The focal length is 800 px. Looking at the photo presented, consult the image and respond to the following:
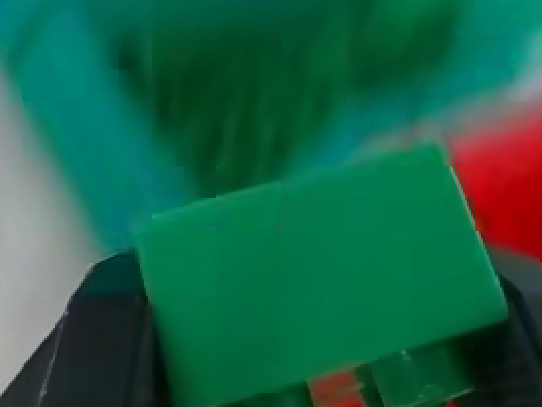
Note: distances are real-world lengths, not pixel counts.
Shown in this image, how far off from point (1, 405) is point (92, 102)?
6.11 inches

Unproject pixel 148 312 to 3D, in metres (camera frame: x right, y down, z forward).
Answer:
(-0.012, 0.010, 0.077)

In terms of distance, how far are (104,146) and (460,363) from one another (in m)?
0.147

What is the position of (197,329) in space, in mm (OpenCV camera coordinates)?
(-7, 12, 78)

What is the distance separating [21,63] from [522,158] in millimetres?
141

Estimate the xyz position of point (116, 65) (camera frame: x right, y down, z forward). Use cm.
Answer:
(-4.5, -4.1, 23.4)

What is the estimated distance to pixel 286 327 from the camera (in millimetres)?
78

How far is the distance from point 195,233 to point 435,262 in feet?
0.079

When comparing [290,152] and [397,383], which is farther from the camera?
[290,152]

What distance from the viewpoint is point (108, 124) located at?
210 mm

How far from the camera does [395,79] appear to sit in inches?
10.63

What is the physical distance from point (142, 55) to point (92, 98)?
0.030 metres

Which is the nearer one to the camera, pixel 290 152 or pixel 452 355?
pixel 452 355

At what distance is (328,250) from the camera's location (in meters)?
0.079

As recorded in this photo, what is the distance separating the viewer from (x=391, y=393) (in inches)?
3.12

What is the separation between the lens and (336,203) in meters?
0.080

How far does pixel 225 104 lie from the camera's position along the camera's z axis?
0.783 ft

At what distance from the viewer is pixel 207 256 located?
8.0cm

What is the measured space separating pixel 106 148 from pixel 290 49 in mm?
83

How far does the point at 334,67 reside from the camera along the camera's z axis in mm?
265
